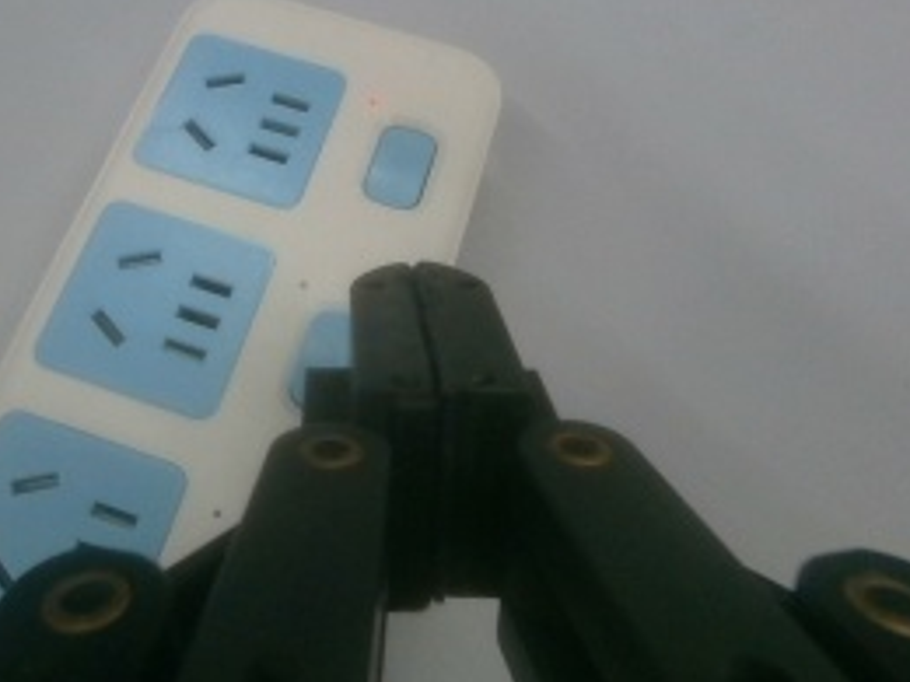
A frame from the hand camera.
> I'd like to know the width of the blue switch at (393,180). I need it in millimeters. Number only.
11
